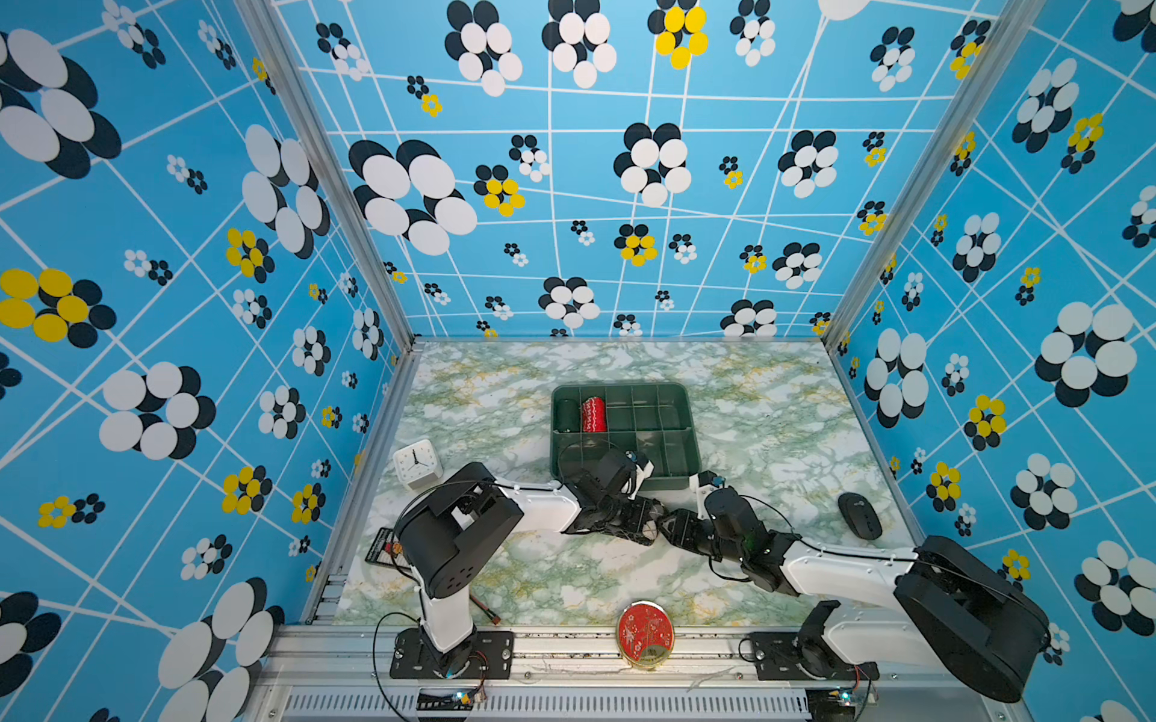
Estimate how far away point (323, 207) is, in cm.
90.0
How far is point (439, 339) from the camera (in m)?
1.261
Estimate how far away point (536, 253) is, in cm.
107.2
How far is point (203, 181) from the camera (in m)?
0.621
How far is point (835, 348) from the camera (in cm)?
124.2
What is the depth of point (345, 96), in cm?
80.4
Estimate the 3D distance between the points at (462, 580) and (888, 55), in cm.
104.9
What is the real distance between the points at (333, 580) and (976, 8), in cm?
148.8
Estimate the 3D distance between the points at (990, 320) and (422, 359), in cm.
121.9
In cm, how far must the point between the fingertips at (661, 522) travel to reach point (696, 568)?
10.6
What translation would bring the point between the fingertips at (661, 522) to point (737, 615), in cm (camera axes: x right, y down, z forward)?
12.3, 13.9, -8.2
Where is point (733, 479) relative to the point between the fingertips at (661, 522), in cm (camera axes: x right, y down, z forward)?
17.1, -6.5, 9.2
